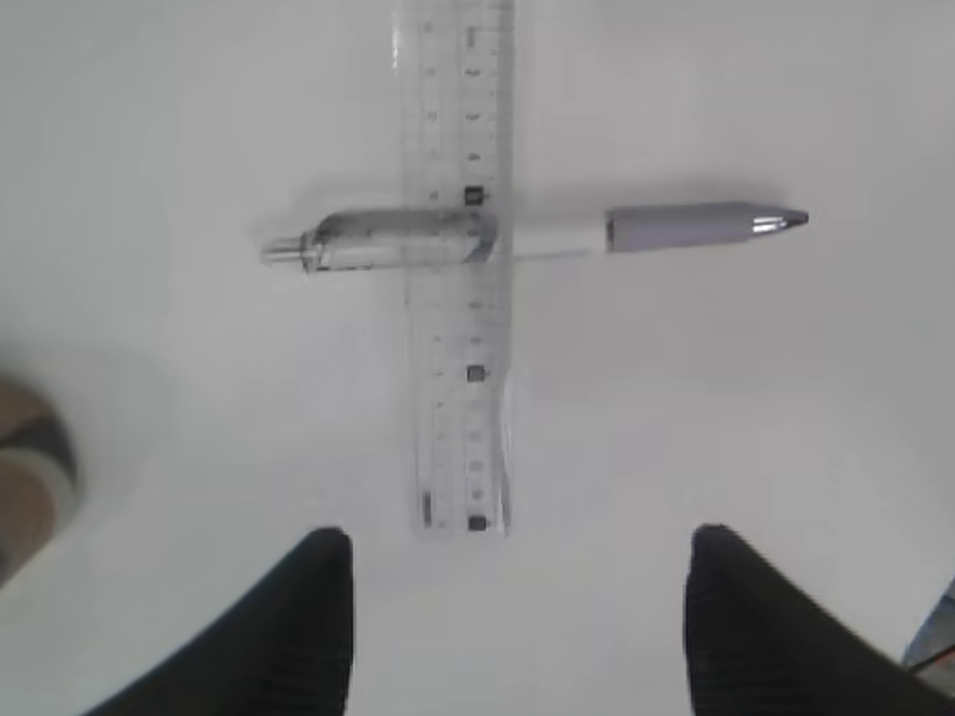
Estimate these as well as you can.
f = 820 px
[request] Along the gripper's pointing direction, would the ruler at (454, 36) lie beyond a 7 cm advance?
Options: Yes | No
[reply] Yes
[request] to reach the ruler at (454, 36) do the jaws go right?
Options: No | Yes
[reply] No
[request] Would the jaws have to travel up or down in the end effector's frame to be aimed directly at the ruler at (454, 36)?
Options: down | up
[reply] up
